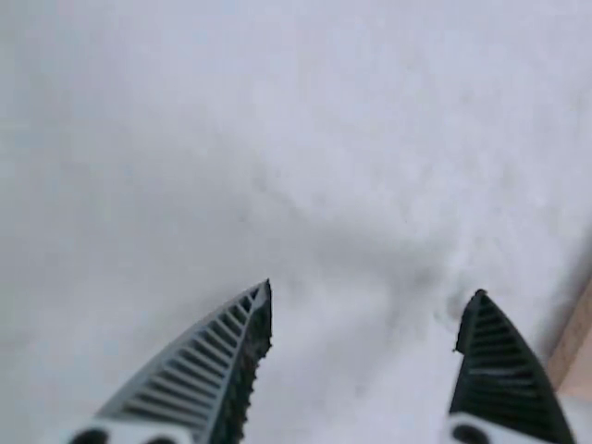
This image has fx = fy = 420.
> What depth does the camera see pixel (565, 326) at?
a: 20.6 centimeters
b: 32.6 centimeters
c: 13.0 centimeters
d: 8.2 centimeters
c
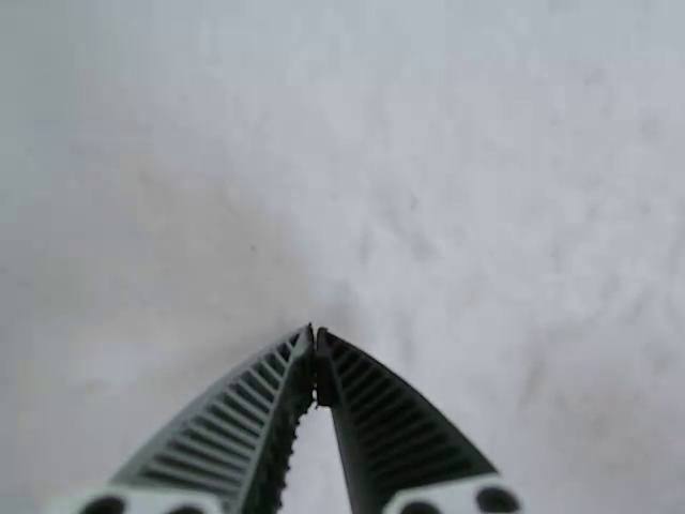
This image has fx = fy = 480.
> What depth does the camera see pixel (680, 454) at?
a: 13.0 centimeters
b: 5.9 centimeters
a
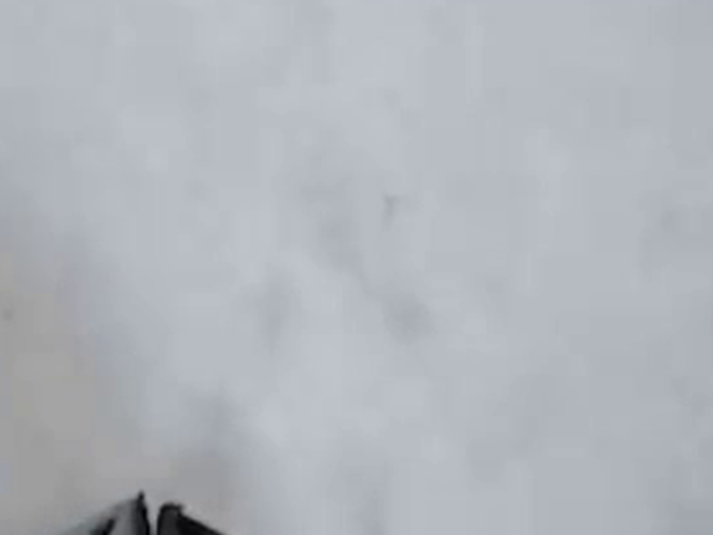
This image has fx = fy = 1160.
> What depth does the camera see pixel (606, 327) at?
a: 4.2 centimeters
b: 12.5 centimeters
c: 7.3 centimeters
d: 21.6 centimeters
b
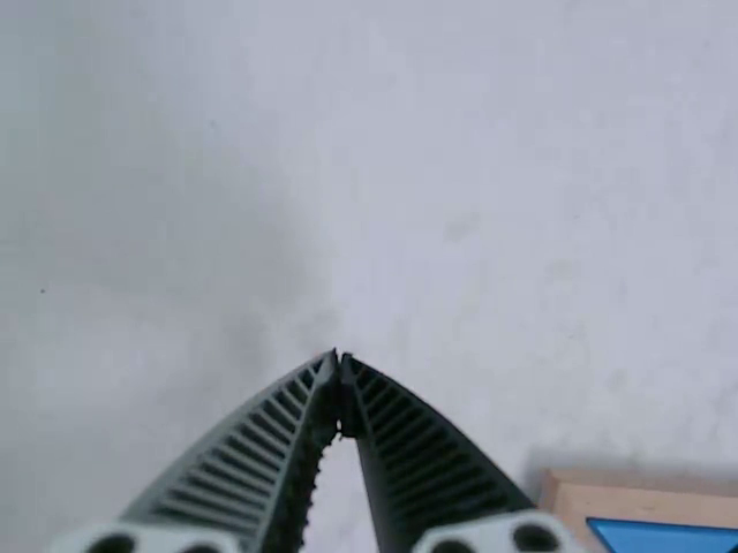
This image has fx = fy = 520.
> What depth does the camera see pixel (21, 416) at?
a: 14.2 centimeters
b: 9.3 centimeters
a
